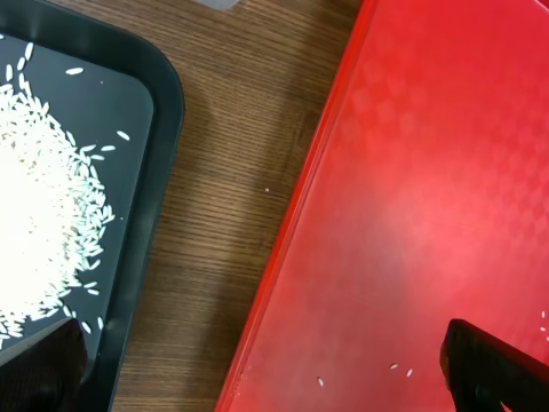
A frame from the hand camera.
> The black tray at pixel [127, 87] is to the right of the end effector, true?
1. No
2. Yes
1
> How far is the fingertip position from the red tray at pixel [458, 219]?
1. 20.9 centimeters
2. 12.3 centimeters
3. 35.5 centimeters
1
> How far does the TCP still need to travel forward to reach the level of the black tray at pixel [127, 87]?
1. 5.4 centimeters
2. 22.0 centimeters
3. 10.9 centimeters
3
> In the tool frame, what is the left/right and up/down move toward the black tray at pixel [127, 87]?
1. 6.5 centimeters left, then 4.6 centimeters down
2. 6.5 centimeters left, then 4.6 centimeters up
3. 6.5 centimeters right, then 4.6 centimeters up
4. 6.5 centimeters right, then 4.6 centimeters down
2
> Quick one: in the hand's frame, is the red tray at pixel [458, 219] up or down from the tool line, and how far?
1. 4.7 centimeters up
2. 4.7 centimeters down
2
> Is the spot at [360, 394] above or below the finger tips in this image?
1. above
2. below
2
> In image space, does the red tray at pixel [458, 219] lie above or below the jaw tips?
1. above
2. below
1
